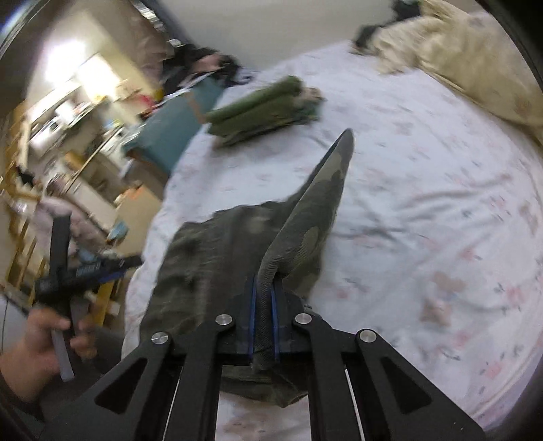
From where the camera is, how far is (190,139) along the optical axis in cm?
76.5

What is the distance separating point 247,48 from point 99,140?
2470mm

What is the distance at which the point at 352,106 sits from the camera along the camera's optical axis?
1.441 feet

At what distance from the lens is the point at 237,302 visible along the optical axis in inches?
3.63

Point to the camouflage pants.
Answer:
(305,217)

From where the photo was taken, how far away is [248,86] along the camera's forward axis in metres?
1.040

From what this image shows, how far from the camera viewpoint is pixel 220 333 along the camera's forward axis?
2.82 inches

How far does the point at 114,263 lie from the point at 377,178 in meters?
0.447

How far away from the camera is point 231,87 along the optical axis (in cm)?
115.7

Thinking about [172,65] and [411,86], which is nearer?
[411,86]

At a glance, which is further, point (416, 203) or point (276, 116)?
point (276, 116)

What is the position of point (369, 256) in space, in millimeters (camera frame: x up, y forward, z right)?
(-40, 246, 139)

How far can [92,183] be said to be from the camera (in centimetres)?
205.0

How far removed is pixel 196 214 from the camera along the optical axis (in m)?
0.489

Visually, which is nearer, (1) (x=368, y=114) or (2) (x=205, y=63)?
(1) (x=368, y=114)

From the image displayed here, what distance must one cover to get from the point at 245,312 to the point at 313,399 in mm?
48

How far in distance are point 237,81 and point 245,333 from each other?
1.479 meters

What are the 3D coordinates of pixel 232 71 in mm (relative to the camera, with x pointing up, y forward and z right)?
(1026, 1107, -199)
